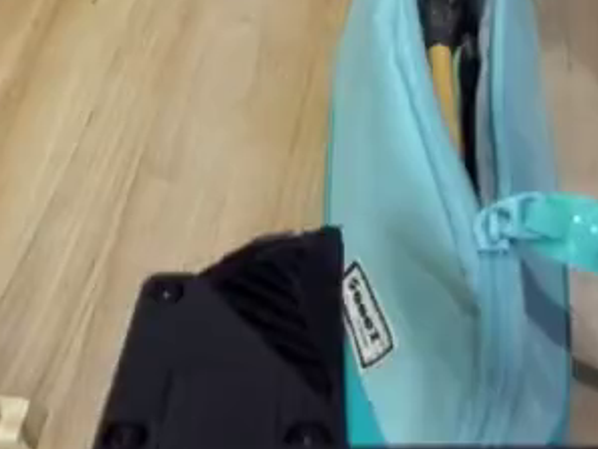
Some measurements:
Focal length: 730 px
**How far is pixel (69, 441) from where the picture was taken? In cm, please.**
28.4 centimeters

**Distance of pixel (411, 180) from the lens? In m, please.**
0.213 meters

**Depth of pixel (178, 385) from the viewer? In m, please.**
0.119 meters

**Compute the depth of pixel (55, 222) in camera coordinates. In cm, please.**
33.8 centimeters

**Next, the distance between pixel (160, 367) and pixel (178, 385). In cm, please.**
0.5 centimeters

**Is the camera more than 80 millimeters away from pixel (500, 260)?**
yes

